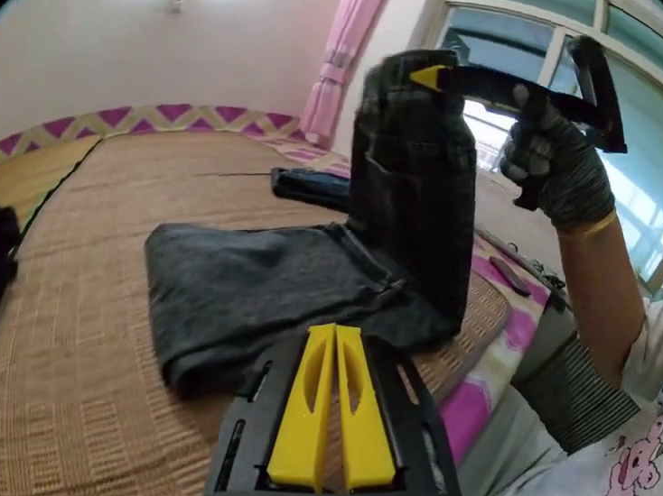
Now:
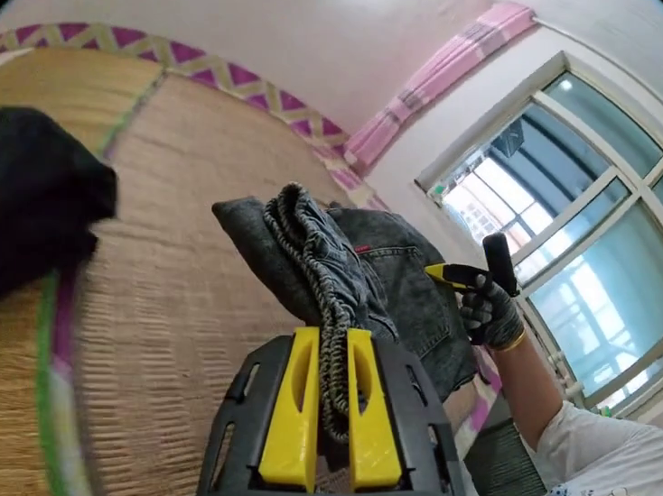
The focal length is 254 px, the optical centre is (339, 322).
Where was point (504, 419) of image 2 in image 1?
[569, 334]
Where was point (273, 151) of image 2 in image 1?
[208, 152]
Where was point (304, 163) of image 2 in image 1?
[248, 152]
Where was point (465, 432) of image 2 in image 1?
[502, 352]
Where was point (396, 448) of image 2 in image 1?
on the gripper
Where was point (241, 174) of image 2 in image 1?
[163, 176]
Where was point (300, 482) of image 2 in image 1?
on the gripper
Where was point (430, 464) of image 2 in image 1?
on the gripper
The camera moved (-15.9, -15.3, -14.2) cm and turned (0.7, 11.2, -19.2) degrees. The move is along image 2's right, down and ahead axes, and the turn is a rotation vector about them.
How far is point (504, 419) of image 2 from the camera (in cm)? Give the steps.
In image 1: (569, 334)
Lens distortion: too large to triangulate
Depth ~ 120.2 cm
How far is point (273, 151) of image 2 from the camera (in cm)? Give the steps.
In image 1: (208, 152)
Lens distortion: too large to triangulate
Depth ~ 89.1 cm
